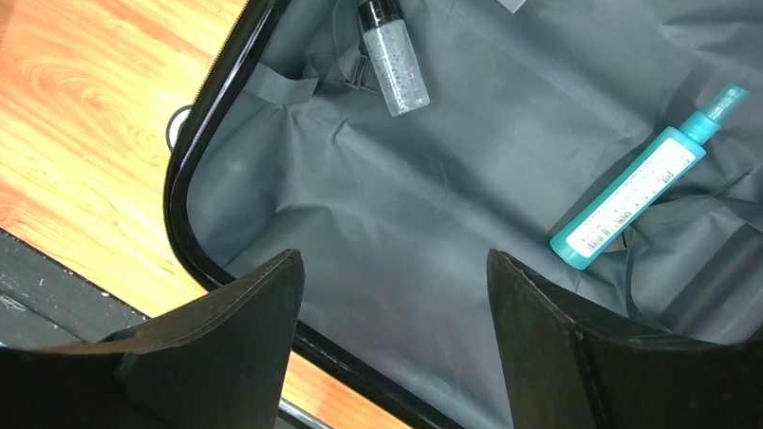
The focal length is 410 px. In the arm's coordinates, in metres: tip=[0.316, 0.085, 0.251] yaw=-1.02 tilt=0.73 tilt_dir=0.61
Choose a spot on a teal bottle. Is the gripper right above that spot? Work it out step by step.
Teal bottle: at (642, 182)
Going straight down, the gripper lands at: (405, 192)
Gap right in the image ≈ 0.186 m
Gap up in the image ≈ 0.011 m
Image right, in the arm's axes = (cos(yaw), sin(yaw)) = (cos(-1.02), sin(-1.02)) = (0.523, -0.852)
Image up, in the arm's axes = (-sin(yaw), cos(yaw)) = (0.852, 0.523)
Move = gap right × image right + gap up × image up = 0.186 × (0.523, -0.852) + 0.011 × (0.852, 0.523) = (0.107, -0.153) m
Goal = tip + move = (0.316, 0.085) + (0.107, -0.153) = (0.423, -0.068) m
Length of the move = √(0.107² + (-0.153)²) = 0.187 m
Lined up (within 0.02 m)? 0.187 ≥ 0.02, so no
